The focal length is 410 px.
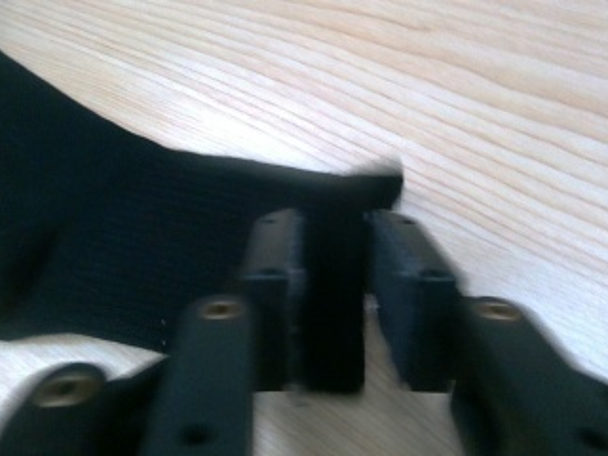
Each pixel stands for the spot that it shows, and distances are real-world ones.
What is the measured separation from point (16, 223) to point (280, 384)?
0.12 meters

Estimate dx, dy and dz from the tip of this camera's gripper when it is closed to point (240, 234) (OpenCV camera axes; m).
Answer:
(-0.025, -0.004, 0.011)

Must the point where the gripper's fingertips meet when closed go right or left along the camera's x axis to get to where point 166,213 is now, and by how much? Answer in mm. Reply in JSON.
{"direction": "left", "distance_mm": 52}

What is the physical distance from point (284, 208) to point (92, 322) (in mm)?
64

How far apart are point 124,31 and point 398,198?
0.522ft

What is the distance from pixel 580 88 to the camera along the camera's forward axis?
160 millimetres

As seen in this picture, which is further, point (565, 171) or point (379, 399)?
point (565, 171)

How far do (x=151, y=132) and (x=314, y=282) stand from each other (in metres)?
0.10

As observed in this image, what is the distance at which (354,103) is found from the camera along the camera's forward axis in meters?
0.17

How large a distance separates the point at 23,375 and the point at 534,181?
176mm

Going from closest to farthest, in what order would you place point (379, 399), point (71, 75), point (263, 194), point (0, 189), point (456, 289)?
point (456, 289), point (379, 399), point (263, 194), point (0, 189), point (71, 75)

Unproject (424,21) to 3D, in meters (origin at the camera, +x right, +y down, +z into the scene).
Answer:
(0.054, -0.092, 0.184)

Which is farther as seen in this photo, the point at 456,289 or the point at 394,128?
the point at 394,128

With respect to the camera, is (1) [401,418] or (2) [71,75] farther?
(2) [71,75]

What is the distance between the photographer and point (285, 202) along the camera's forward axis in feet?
0.43

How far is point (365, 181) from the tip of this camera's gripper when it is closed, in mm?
34

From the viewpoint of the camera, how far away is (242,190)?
0.451ft

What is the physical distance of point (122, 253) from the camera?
130 millimetres

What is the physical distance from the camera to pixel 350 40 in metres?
0.18

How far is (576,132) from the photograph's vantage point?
0.15 meters

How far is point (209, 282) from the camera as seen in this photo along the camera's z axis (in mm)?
115

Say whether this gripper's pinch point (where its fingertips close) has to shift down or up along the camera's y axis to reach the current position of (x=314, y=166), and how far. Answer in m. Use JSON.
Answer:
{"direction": "up", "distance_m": 0.029}

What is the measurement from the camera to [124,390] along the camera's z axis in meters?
0.06

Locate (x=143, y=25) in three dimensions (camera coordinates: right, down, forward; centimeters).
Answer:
(-7.9, -10.0, 20.0)

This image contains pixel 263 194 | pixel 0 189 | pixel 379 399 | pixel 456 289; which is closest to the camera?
pixel 456 289

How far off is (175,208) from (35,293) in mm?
50

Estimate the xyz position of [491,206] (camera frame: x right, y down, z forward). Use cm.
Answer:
(6.3, -0.7, 14.1)
